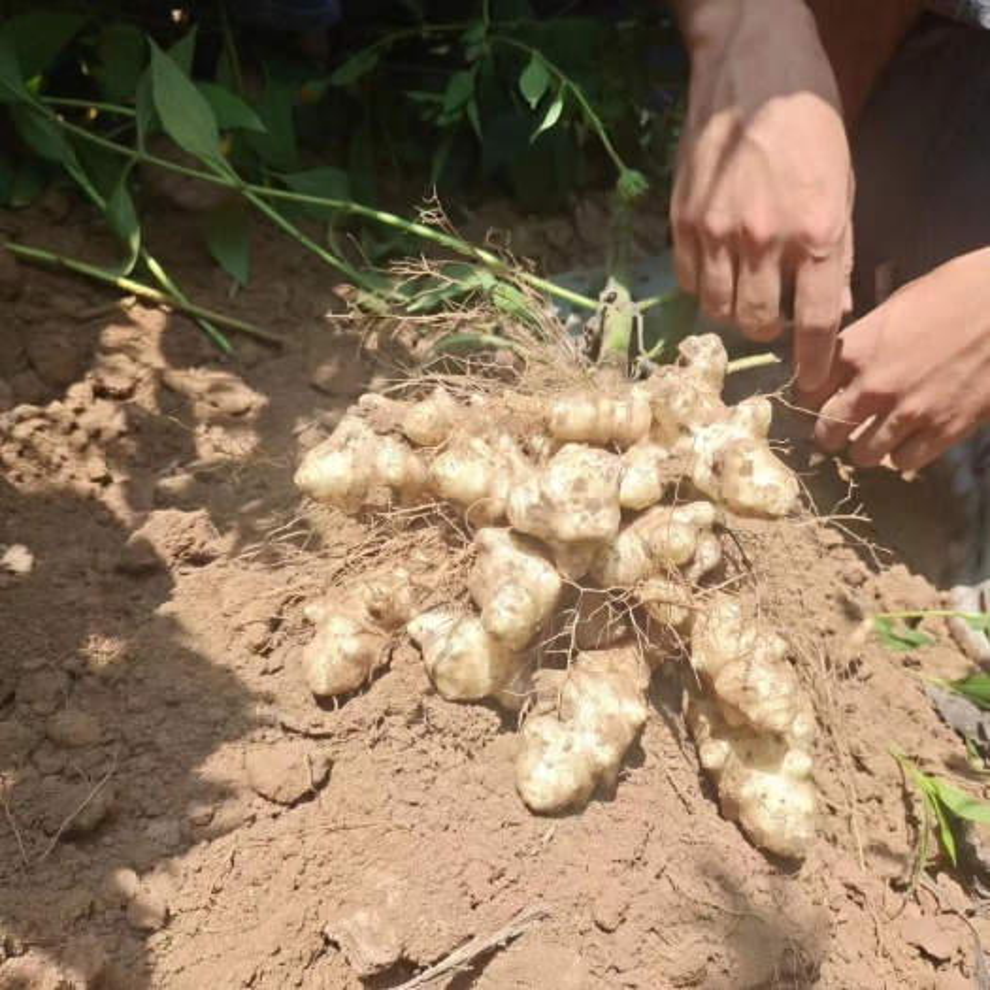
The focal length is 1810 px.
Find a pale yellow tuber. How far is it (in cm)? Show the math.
Pixel: (581, 728)
Opposite edges: (532, 809), (632, 645)
Span in the image = √((632 - 532)² + (809 - 645)²) = 192 px
Actual span ≈ 10.6 cm
Distance from the camera = focal length × actual span / span in the image = 1810 × 10.6 / 192 = 99.9 cm
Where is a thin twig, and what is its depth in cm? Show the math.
Pixel: (140, 291)
Opposite edges: (6, 244), (281, 342)
Span in the image = √((281 - 6)² + (342 - 244)²) = 292 px
Actual span ≈ 20.7 cm
Distance from the camera = focal length × actual span / span in the image = 1810 × 20.7 / 292 = 128.3 cm
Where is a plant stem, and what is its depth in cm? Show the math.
Pixel: (342, 210)
Opposite edges: (59, 123), (594, 300)
Span in the image = √((594 - 59)² + (300 - 123)²) = 564 px
Actual span ≈ 38.3 cm
Distance from the camera = focal length × actual span / span in the image = 1810 × 38.3 / 564 = 122.9 cm
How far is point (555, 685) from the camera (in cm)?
102.8
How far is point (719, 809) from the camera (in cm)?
104.1
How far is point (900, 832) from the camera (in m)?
1.089
